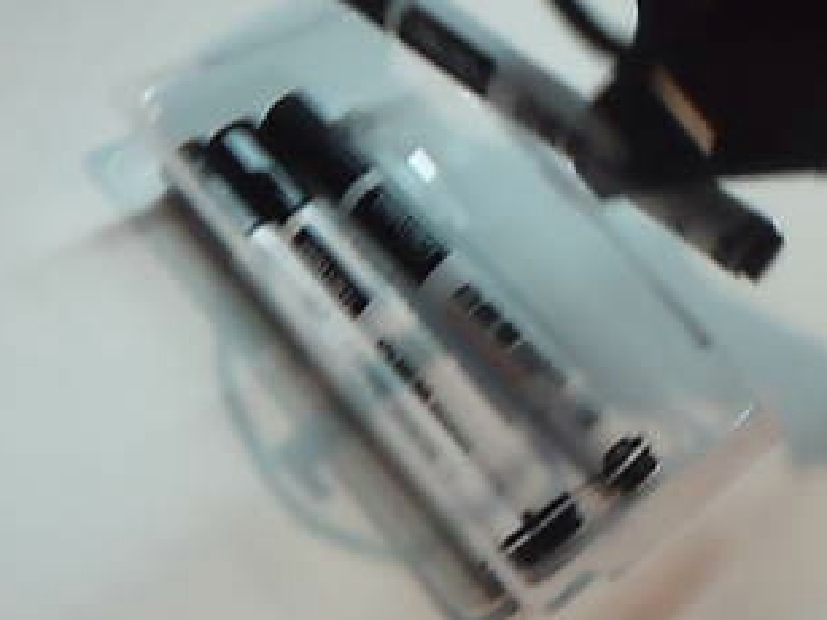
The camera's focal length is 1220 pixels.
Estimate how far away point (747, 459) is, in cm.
35.8
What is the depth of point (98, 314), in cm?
31.0
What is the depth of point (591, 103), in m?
0.28
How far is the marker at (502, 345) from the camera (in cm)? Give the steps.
Actual size ≈ 14.4 cm
Edges: (271, 107), (637, 484)
Size in pixels = sqrt((637 - 271)^2 + (484 - 107)^2) = 525 px
Distance from the camera = focal length * actual size / size in pixels = 1220 * 14.4 / 525 = 33.5 cm
